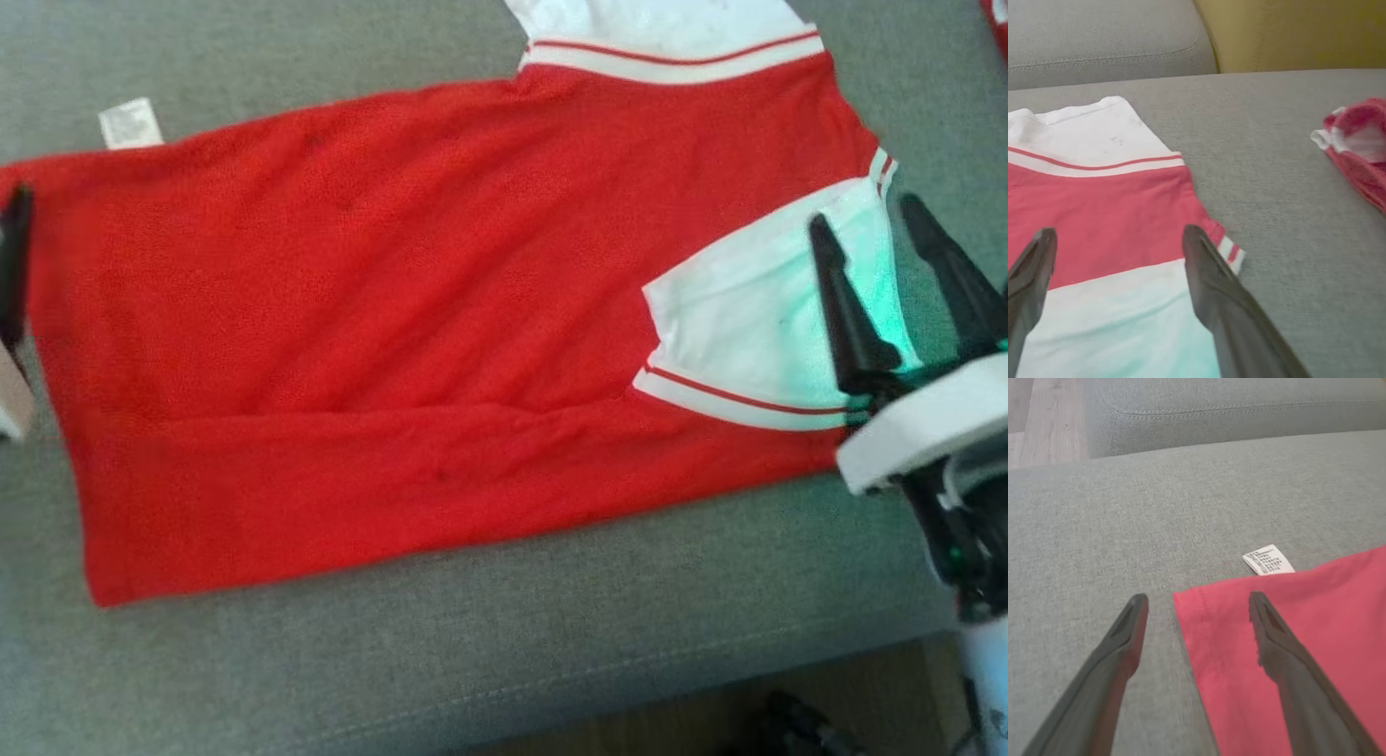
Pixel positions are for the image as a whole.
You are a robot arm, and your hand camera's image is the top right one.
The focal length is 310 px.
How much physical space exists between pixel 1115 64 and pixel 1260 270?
0.420 metres

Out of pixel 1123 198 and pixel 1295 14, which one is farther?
pixel 1295 14

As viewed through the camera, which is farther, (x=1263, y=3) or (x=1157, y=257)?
(x=1263, y=3)

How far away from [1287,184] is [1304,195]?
13 millimetres

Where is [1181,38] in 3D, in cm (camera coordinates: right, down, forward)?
(-2.6, -24.3, 52.9)

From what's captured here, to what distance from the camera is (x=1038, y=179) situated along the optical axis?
0.682 feet

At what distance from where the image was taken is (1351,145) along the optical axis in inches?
9.41

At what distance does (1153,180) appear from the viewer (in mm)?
215

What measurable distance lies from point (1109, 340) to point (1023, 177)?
0.137 meters

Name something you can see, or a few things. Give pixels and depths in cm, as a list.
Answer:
- yellow cushion [1342,9]: 44.6 cm

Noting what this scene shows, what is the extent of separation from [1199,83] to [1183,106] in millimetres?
55

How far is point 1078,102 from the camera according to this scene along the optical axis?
0.983ft

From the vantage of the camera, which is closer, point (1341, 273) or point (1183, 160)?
point (1341, 273)

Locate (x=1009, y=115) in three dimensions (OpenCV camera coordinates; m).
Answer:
(-0.164, -0.068, 0.251)

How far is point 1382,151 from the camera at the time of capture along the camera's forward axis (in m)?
0.239

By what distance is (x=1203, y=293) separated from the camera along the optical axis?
85 millimetres

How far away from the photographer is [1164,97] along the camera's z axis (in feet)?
1.020

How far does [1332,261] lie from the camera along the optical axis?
0.627 feet
